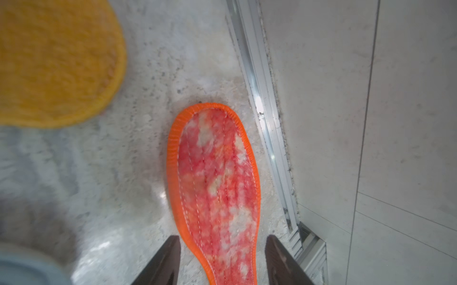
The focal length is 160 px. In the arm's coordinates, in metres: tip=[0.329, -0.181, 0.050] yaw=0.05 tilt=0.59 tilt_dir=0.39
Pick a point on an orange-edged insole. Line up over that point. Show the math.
Orange-edged insole: pixel (211, 167)
Where the gripper would land: (200, 212)
Gap right in the picture ≈ 0.011 m
Gap up in the picture ≈ 0.032 m
Picture right, in the arm's axes = (cos(yaw), sin(yaw)) = (cos(0.05), sin(0.05)) = (0.999, 0.050)
Picture up, in the arm's axes = (-sin(yaw), cos(yaw)) = (-0.050, 0.999)
Move = gap right × picture right + gap up × picture up = 0.011 × (0.999, 0.050) + 0.032 × (-0.050, 0.999) = (0.009, 0.033) m
Target = tip + move = (0.329, -0.181) + (0.009, 0.033) = (0.338, -0.148) m
Distance to move = √(0.009² + 0.033²) = 0.034 m
Lined up before moving (within 0.02 m)? 0.034 ≥ 0.02, so no
